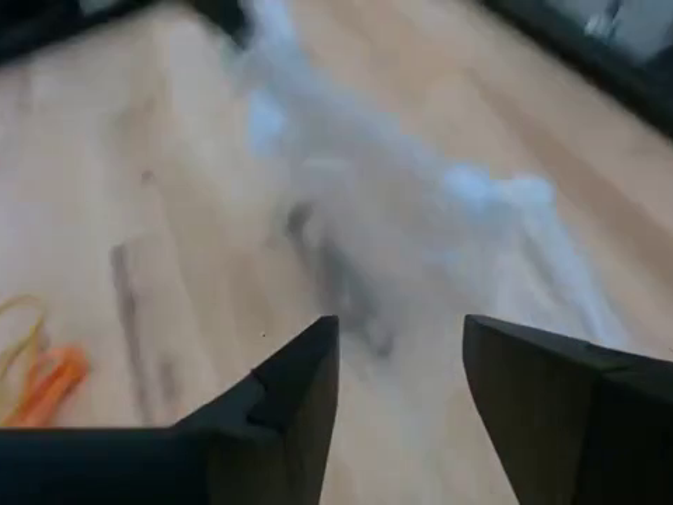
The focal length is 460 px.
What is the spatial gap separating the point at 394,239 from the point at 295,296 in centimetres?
7.0

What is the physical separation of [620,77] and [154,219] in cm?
33.8

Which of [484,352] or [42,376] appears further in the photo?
[42,376]

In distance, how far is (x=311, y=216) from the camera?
30.2 cm

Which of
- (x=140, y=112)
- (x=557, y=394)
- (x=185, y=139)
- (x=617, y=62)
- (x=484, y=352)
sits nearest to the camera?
(x=557, y=394)

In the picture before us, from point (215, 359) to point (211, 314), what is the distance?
2.9 cm

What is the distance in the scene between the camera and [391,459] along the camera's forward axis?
0.210m

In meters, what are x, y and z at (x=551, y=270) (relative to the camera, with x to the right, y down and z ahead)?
(0.119, 0.010, 0.246)

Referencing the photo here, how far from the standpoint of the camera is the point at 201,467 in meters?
0.037

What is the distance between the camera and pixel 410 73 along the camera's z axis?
1.205ft

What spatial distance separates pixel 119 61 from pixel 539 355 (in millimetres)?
512

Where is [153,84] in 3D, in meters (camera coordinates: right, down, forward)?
(-0.170, -0.156, 0.428)

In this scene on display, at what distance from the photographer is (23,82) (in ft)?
1.574

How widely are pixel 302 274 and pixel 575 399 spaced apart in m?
0.220

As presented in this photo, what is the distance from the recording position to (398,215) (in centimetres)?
28.9

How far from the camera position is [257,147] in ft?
1.153

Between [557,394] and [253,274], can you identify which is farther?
[253,274]

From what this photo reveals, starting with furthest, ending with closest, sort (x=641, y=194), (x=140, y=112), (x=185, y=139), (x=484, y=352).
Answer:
(x=140, y=112) > (x=185, y=139) > (x=641, y=194) > (x=484, y=352)

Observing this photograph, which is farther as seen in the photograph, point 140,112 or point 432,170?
point 140,112

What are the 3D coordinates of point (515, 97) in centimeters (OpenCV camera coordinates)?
(13.2, -11.4, 32.8)

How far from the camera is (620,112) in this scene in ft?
0.987

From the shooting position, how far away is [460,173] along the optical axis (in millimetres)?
298

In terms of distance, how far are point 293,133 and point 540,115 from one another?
0.593ft
